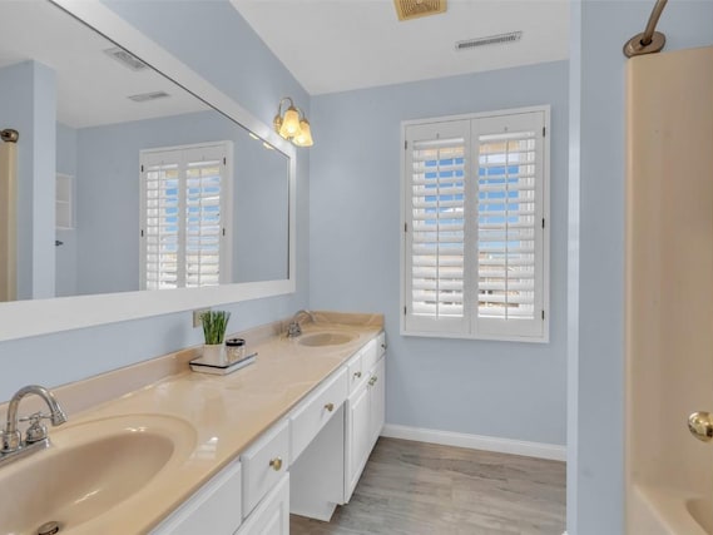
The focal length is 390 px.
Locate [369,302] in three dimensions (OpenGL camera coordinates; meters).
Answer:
(0.09, -0.26, -2.86)

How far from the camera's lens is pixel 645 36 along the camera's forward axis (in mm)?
1104

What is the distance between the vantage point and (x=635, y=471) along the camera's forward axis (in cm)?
111

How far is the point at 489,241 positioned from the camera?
8.49 feet

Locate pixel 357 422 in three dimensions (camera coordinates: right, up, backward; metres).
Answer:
(0.00, -0.83, -2.06)

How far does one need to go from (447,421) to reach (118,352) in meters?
2.20

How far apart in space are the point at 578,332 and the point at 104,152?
1637mm

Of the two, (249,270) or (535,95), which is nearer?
(249,270)

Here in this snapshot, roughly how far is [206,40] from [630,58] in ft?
5.33

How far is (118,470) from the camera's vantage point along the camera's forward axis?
96 centimetres

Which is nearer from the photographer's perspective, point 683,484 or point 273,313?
point 683,484

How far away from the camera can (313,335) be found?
252cm

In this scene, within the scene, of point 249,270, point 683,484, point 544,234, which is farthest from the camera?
point 544,234

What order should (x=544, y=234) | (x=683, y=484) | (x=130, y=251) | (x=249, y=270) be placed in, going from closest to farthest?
(x=683, y=484) < (x=130, y=251) < (x=249, y=270) < (x=544, y=234)

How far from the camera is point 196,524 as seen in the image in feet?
2.55

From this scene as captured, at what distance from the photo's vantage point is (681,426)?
1.08 m

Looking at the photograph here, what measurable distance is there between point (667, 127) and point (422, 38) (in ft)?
5.20

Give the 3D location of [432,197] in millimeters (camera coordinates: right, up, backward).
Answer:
(524, 484, -2696)

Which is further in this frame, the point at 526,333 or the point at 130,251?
the point at 526,333

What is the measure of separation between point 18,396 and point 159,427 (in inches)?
12.8

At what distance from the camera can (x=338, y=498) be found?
1881 millimetres

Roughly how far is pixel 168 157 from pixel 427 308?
187 cm

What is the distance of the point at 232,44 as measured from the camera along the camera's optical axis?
1922 millimetres
